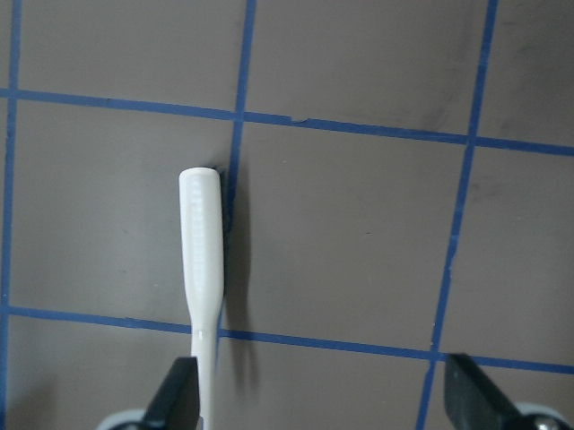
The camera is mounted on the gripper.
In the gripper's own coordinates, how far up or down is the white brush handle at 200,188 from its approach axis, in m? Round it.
Up 0.06 metres.
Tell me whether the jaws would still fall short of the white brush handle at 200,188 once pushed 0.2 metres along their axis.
Yep.
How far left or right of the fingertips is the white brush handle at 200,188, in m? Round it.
Left 0.10 metres.
